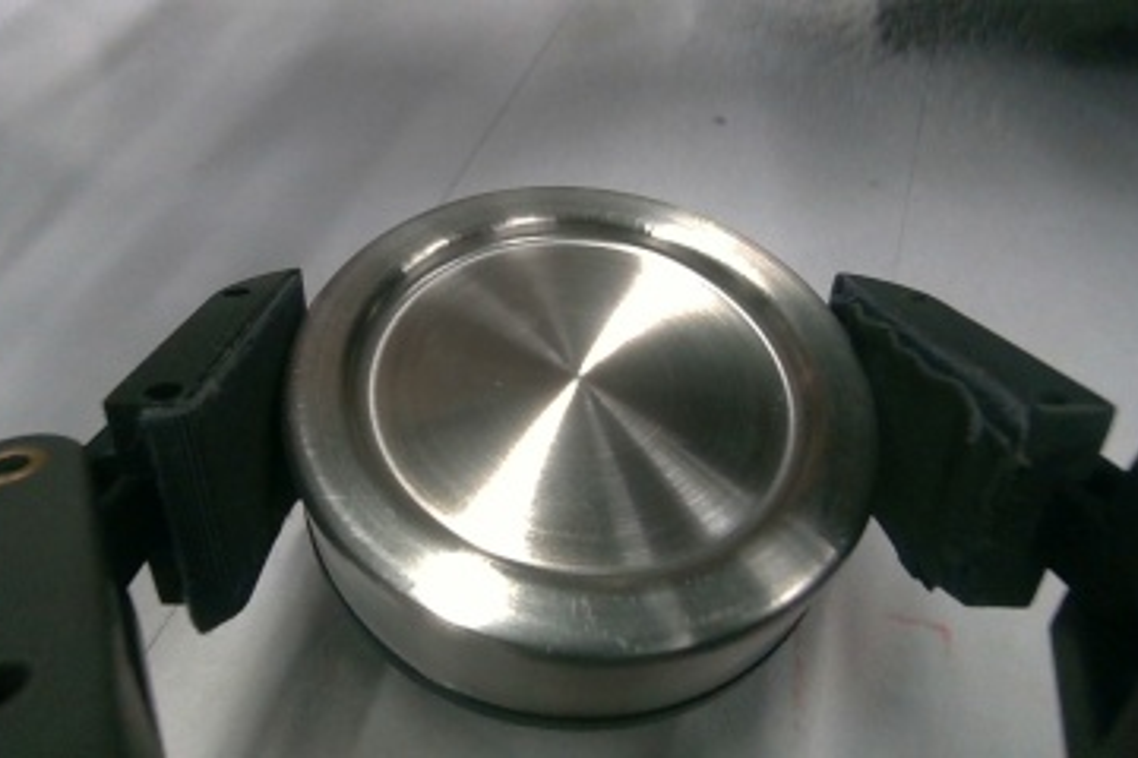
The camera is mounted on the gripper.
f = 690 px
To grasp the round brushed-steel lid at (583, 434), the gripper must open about 7.0 cm.
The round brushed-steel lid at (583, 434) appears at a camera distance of 8.3 cm.
